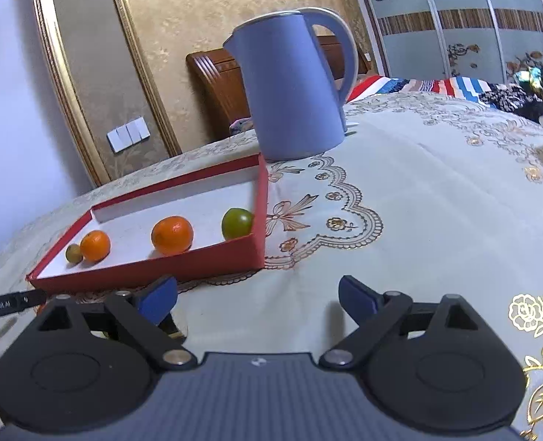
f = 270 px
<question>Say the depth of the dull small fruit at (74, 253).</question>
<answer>It's roughly 304 mm from the lens.</answer>
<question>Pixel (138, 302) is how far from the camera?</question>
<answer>Depth: 90 mm.</answer>
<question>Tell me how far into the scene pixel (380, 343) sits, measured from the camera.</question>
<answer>The depth is 65 mm.</answer>
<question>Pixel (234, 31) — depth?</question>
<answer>About 349 mm.</answer>
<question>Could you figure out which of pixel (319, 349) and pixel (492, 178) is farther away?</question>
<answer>Pixel (492, 178) is further.</answer>
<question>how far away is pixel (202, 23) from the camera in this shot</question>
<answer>Roughly 1128 mm from the viewpoint.</answer>
